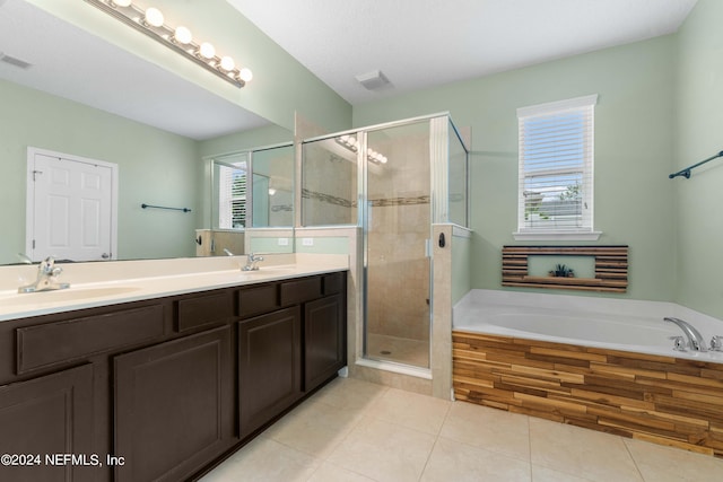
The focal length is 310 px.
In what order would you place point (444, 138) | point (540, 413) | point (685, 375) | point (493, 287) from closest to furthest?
point (685, 375) → point (540, 413) → point (444, 138) → point (493, 287)

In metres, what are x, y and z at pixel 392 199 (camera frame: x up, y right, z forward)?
(0.36, 0.27, 2.67)

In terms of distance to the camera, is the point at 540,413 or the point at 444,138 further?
the point at 444,138

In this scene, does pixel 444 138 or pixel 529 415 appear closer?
pixel 529 415

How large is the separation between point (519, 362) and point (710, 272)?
1.40 m

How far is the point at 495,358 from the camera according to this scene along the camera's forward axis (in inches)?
81.0

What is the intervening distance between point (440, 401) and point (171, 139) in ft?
7.83

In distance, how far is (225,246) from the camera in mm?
2125

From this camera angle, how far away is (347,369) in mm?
2494

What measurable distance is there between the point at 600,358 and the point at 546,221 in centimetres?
140

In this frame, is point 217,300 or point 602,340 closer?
point 217,300

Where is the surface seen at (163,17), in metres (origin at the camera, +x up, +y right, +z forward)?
(1.25, -1.11, 1.72)

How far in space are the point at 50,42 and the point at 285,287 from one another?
5.03 ft

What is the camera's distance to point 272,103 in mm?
2535

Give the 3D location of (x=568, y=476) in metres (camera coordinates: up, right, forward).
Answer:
(-1.10, 0.97, 1.44)

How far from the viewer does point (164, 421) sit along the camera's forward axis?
1.21 meters

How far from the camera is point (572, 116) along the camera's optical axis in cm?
278

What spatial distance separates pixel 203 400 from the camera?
1.36 m

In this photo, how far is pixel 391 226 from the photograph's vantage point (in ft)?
8.64

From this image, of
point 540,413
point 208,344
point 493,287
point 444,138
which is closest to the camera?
point 208,344

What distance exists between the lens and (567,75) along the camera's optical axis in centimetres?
276

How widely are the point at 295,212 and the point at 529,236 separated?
7.12 ft

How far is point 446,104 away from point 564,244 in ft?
5.89
